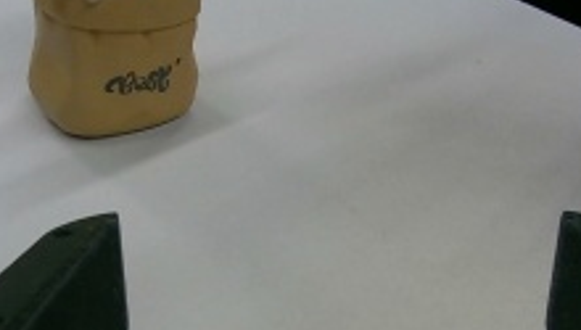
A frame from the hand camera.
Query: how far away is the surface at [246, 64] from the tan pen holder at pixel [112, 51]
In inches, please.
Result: 4.9 in
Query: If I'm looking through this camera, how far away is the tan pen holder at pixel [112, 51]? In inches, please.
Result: 10.2 in
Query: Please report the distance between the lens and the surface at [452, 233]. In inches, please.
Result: 11.1 in
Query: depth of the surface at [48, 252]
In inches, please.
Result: 3.1 in
